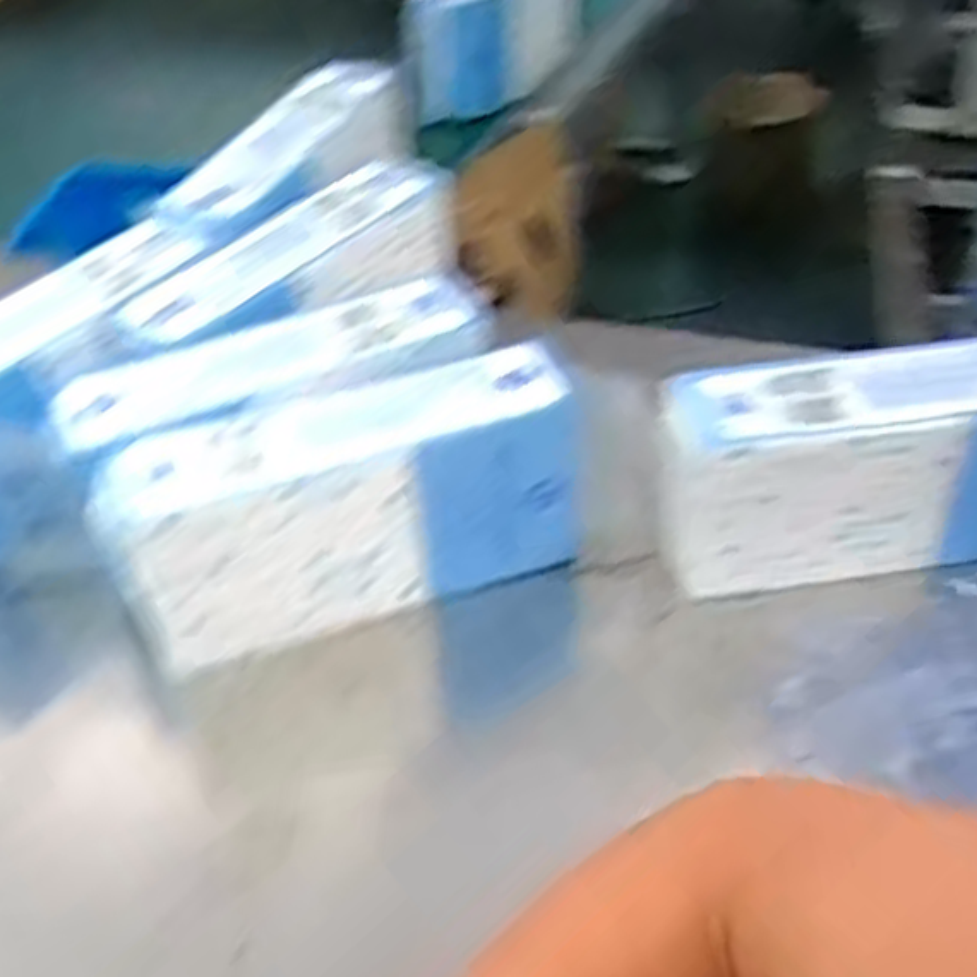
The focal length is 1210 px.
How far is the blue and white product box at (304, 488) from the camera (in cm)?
87.0
